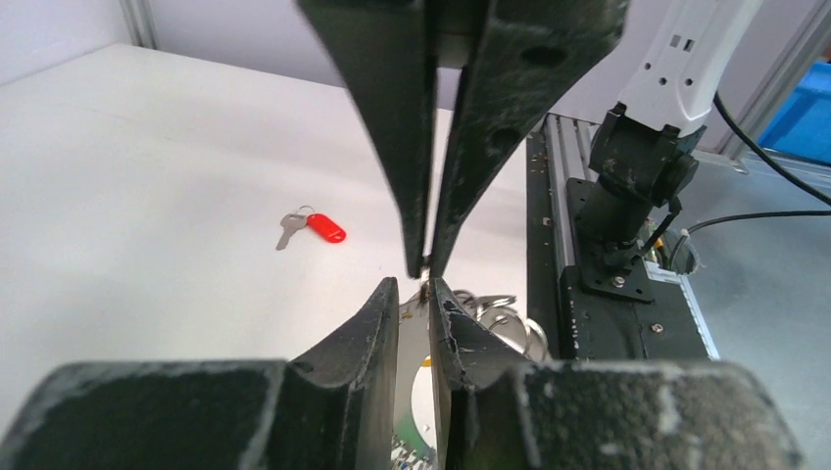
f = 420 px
Lining my fingers up with the red key seen at (321, 224) takes a sideways move of 9 cm left.
Along the tool axis, the red key seen at (321, 224) sits beyond the tool tip by 20 cm.
